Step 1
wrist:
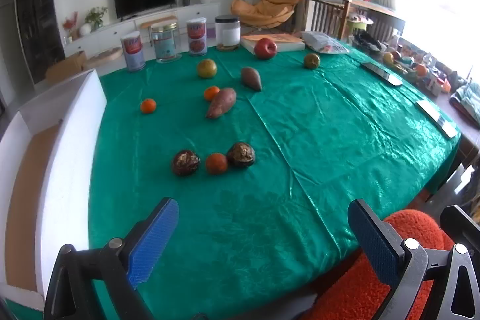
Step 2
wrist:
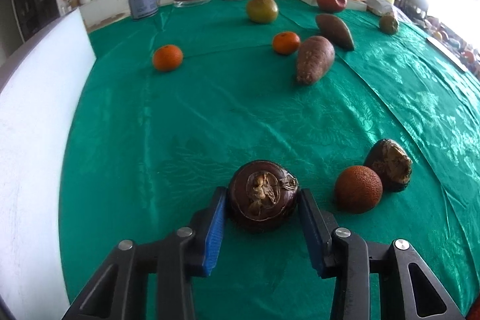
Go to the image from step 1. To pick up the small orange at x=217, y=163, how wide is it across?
0.033 m.
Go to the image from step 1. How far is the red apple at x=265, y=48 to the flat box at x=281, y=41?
0.128 m.
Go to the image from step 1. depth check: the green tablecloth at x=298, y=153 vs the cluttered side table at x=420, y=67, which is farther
The cluttered side table.
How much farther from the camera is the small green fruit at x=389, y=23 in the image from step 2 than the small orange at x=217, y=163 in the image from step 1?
0.053 m.
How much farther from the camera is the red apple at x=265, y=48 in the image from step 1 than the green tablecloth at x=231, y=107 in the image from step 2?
0.384 m.
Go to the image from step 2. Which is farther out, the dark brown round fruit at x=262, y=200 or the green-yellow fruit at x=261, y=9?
The green-yellow fruit.
